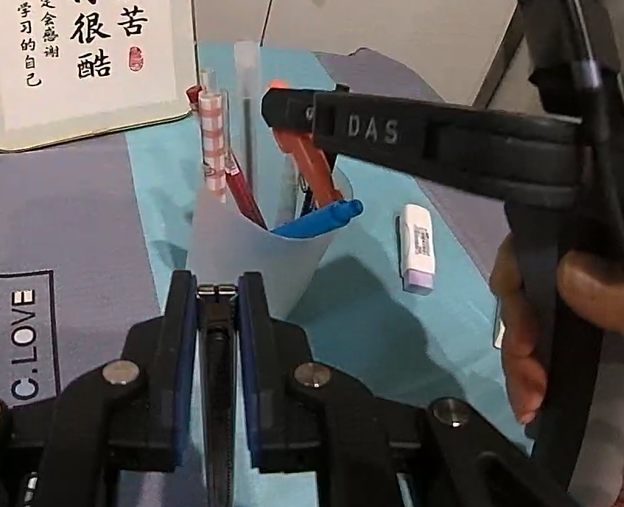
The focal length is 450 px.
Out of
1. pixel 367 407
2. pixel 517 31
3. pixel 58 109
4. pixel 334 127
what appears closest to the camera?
pixel 367 407

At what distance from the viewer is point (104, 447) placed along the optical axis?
2.47 inches

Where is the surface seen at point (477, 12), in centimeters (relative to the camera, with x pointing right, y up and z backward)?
(35.6, 45.7, -77.7)

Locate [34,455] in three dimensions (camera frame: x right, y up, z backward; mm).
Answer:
(-45, -38, -63)

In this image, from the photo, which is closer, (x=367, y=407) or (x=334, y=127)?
(x=367, y=407)

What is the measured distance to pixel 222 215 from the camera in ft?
0.648

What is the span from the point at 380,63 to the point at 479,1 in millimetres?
375

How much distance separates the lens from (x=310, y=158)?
194mm

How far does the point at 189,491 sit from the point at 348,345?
12.9cm

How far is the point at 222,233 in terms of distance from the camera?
203mm

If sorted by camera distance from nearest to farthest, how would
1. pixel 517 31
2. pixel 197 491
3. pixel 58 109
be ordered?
pixel 197 491 → pixel 58 109 → pixel 517 31

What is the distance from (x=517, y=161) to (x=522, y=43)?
3.313ft

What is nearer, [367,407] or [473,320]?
[367,407]

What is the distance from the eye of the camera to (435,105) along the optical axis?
0.328 ft

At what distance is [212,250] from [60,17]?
22.4cm

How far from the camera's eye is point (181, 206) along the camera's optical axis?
30.7 centimetres

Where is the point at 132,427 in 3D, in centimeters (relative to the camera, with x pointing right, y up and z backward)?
(-3.0, -3.2, -7.1)

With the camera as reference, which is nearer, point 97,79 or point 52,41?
point 52,41

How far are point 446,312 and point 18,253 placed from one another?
0.293 m

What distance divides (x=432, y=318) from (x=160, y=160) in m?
0.235

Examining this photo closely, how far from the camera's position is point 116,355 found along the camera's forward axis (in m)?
0.224

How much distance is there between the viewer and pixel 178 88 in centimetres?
35.4

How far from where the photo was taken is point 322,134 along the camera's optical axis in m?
0.127
